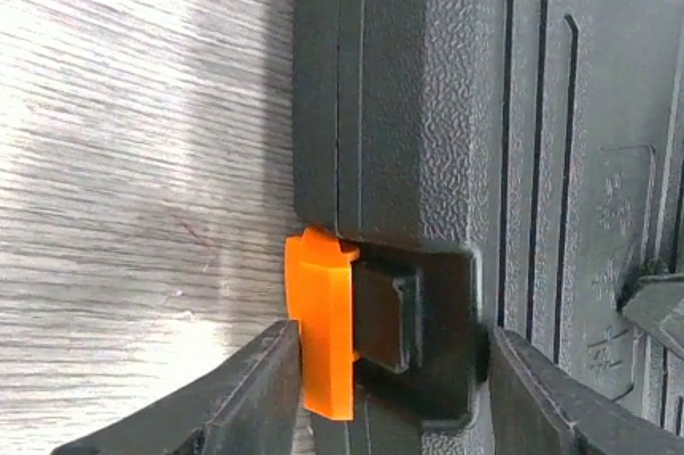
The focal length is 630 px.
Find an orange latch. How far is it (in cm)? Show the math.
Location: (317, 260)
Endpoints: (321, 231), (321, 416)
Size in the image = 416 - 231 = 185 px
Real size: about 4.5 cm
Distance = focal length * real size / size in the image = 630 * 4.5 / 185 = 15.3 cm
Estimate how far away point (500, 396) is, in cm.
12.5
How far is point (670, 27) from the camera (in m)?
0.181
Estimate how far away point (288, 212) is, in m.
0.182
